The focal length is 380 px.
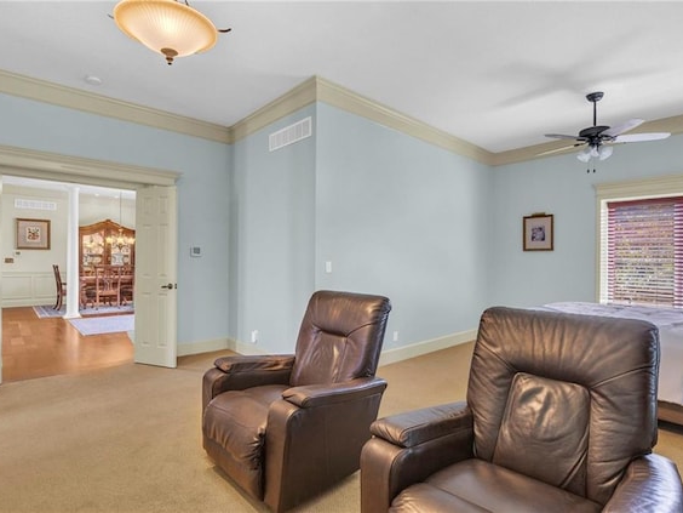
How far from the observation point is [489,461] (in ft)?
5.13

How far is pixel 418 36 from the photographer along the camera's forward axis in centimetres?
299

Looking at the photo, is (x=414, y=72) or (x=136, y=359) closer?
(x=414, y=72)

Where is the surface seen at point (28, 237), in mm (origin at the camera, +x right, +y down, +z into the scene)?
(-7189, -446, 9018)

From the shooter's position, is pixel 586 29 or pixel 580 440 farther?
pixel 586 29

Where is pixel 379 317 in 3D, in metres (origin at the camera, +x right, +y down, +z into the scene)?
(0.23, 0.36, 2.26)

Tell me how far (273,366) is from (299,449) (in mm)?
787

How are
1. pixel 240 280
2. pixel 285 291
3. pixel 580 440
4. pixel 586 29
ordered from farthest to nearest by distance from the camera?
pixel 240 280, pixel 285 291, pixel 586 29, pixel 580 440

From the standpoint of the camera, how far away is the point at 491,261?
6243 mm

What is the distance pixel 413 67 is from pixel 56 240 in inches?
382

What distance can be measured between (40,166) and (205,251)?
1838mm

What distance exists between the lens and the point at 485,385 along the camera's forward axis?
1.68m

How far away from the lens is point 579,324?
5.03 feet

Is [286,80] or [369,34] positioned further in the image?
[286,80]

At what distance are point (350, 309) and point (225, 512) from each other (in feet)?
4.01

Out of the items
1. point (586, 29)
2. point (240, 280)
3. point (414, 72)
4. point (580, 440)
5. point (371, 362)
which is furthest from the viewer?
point (240, 280)

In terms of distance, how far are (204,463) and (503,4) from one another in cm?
355

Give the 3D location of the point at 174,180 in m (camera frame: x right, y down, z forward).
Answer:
(-1.99, -0.91, 4.65)

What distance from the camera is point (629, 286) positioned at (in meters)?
4.93

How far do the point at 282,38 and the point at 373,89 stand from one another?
1201mm

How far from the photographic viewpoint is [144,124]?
175 inches

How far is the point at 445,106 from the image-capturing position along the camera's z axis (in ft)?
14.2

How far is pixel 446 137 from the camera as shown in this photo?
208 inches
